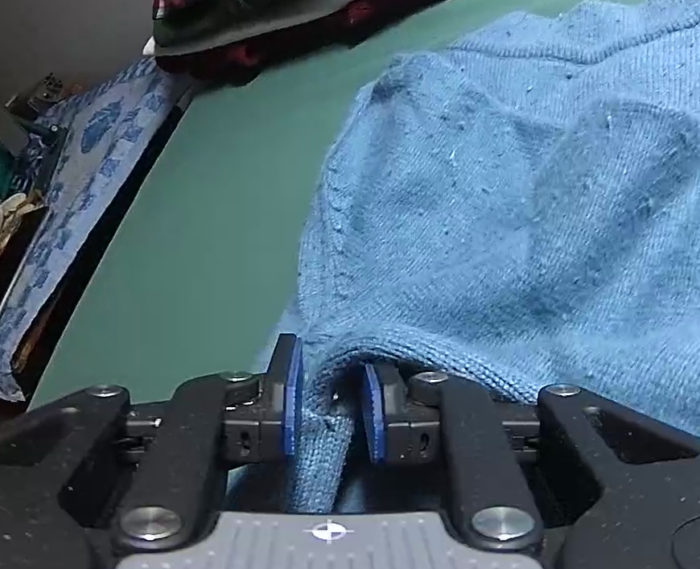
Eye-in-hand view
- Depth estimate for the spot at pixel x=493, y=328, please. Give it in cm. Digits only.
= 18.4
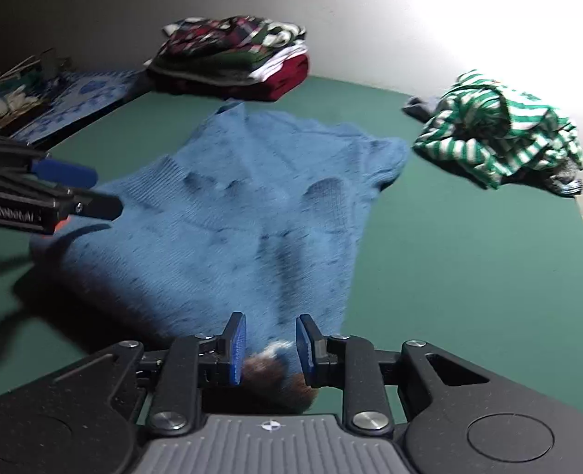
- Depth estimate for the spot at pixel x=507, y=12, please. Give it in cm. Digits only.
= 44.1
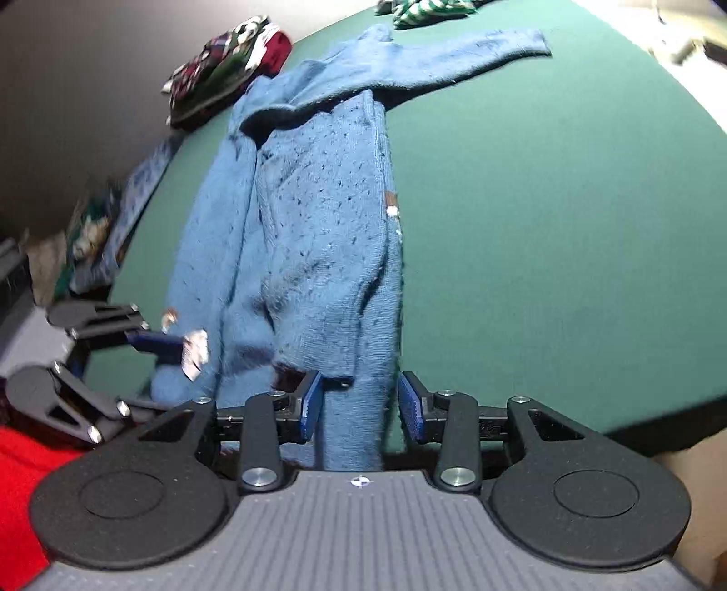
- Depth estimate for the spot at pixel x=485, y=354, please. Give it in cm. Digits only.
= 15.8
